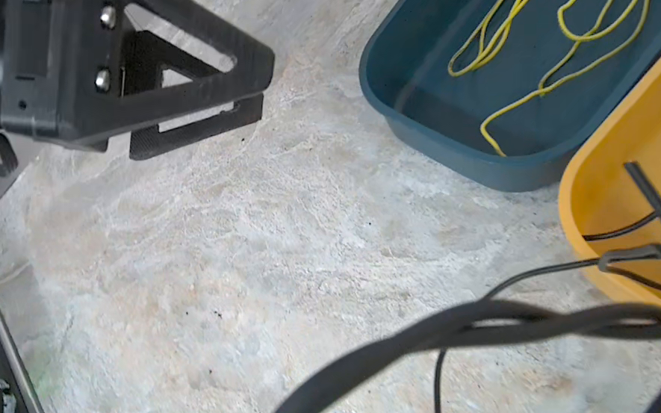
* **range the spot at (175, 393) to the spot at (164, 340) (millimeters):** 46
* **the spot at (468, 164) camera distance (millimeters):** 371
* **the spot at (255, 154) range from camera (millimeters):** 481
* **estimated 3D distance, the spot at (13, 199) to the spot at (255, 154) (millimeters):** 338
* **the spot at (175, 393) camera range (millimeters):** 406
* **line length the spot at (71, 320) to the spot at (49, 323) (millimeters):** 30
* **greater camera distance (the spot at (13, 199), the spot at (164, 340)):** spot at (13, 199)
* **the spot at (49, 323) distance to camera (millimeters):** 475
